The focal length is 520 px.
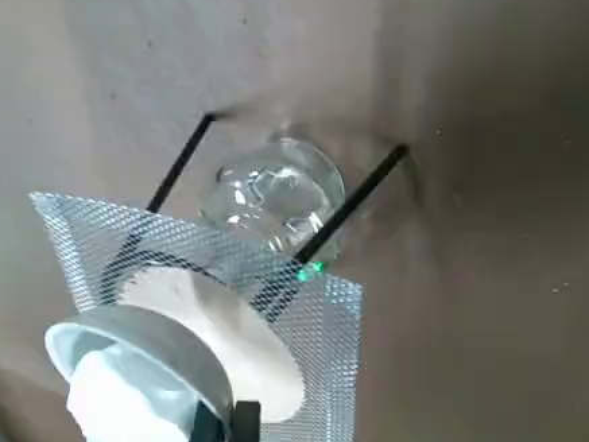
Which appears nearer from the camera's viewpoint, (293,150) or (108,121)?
(293,150)

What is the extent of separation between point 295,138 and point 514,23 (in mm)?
115

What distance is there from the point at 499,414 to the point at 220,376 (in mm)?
262

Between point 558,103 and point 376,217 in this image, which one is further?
point 376,217

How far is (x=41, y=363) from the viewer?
602 mm

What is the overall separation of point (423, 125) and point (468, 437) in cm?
23.7

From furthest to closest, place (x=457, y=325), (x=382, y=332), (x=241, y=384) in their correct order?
(x=382, y=332), (x=457, y=325), (x=241, y=384)

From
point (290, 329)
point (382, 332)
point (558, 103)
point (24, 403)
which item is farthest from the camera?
point (24, 403)

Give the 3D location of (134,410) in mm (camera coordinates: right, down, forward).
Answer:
(-47, 56, 149)

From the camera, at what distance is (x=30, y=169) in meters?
0.393

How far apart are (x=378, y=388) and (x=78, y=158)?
0.270 metres

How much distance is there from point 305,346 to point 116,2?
0.217m

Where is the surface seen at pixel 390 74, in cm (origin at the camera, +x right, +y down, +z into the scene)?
(4.3, -6.7, 24.4)

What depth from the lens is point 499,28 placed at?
21.7 centimetres

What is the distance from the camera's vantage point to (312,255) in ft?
0.701

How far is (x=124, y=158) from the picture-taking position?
345 mm

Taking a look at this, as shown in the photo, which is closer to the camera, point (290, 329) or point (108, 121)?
point (290, 329)

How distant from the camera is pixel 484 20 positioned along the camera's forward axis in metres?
0.217

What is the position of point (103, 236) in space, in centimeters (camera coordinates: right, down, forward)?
(-6.9, 0.6, 18.4)

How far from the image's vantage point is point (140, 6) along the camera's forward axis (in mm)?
275

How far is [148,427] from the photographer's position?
0.149 meters

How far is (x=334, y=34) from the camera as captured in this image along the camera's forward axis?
9.58 inches

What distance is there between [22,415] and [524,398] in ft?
2.367
